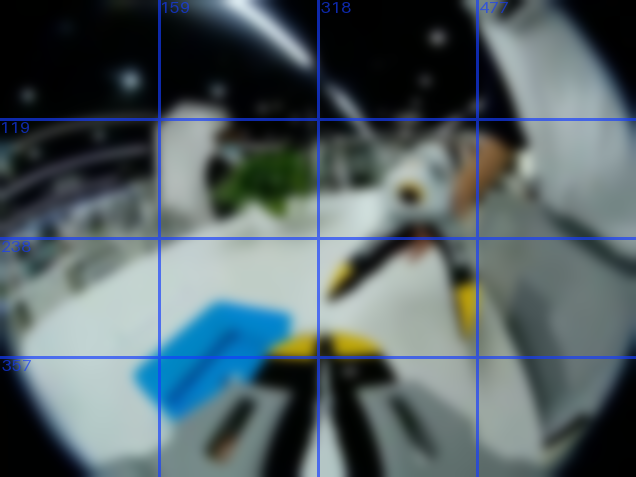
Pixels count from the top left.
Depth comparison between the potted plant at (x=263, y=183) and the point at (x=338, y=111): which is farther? point at (x=338, y=111)
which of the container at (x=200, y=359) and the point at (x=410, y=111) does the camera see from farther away point at (x=410, y=111)
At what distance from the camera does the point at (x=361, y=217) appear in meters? 0.826
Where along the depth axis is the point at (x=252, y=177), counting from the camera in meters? 0.686
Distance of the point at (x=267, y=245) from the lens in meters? 0.630
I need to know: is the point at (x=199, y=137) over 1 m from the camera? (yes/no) yes
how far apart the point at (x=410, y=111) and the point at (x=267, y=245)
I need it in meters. 5.788
